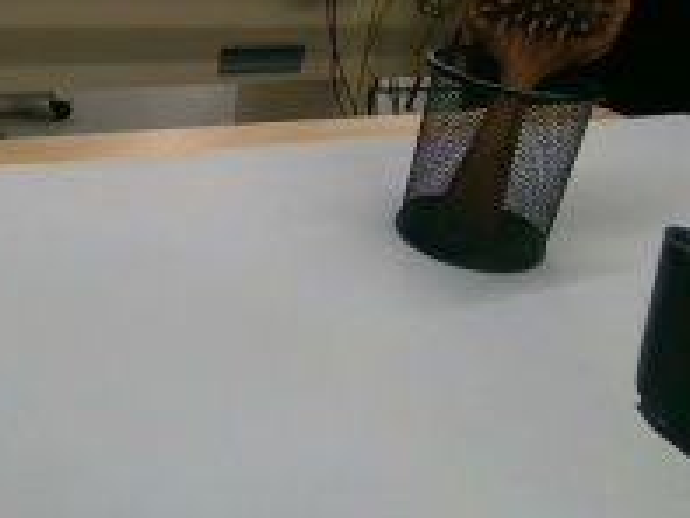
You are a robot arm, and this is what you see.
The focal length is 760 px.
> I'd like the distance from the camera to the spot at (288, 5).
roughly 1632 millimeters
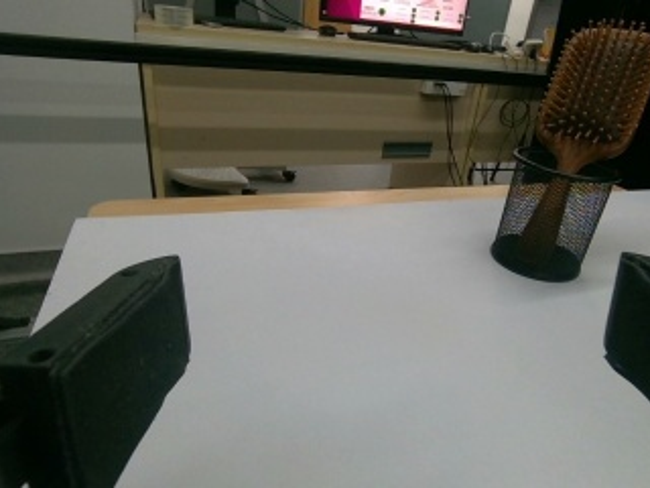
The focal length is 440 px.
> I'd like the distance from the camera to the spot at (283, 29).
roughly 1556 millimeters
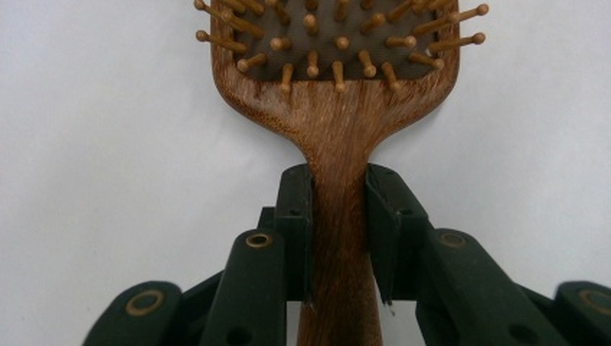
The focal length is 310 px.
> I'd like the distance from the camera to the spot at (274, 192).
roughly 113 millimeters
